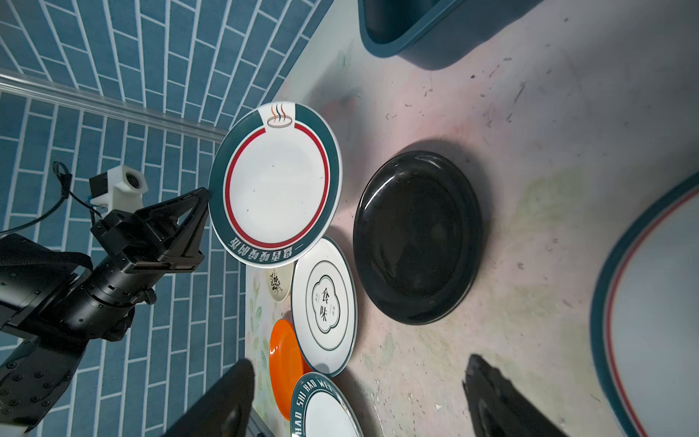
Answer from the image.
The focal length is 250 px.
Input: How far does the black plate at (418, 222) sit from the gripper fingertips?
Output: 0.164 m
Input: From the wrist camera, does the teal-rimmed plate at (275, 181) show up left or right of the gripper?
Output: left
